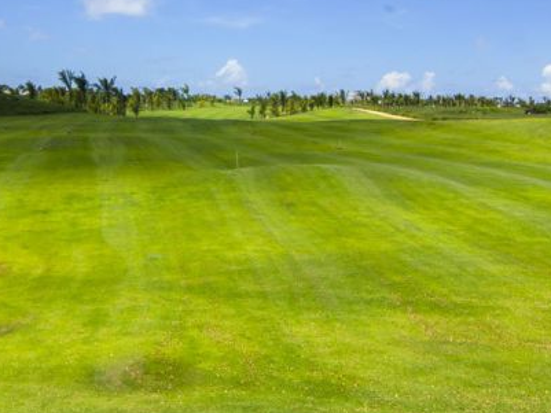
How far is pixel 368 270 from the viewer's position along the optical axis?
2437 centimetres

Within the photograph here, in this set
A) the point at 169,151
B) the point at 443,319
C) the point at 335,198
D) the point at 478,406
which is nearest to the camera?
the point at 478,406

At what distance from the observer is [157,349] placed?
60.2 ft

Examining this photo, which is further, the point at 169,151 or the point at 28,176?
the point at 169,151

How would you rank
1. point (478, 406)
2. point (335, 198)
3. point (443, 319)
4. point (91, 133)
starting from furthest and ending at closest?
point (91, 133) > point (335, 198) > point (443, 319) > point (478, 406)

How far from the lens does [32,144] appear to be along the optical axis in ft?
189

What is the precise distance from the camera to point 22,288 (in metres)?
22.8

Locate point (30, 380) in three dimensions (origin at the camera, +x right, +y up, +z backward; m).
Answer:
(-5.92, -4.21, -16.48)

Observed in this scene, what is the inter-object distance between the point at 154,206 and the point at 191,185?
425 centimetres

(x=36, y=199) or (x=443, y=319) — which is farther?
(x=36, y=199)

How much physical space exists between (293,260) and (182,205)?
9.60 meters

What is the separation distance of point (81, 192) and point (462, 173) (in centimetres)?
2166

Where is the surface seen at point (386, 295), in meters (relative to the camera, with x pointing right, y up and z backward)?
(3.40, -2.75, -22.22)

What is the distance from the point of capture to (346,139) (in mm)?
66702

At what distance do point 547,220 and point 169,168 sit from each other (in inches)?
889

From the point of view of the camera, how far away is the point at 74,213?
32094 millimetres

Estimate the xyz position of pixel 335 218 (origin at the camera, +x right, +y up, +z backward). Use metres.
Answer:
(2.57, -0.50, -30.61)

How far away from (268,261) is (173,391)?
9.74 meters

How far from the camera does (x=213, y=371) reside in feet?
56.5

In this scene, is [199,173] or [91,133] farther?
[91,133]

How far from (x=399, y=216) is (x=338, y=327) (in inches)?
473

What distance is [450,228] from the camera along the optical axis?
95.7 ft

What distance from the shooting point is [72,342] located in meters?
18.8
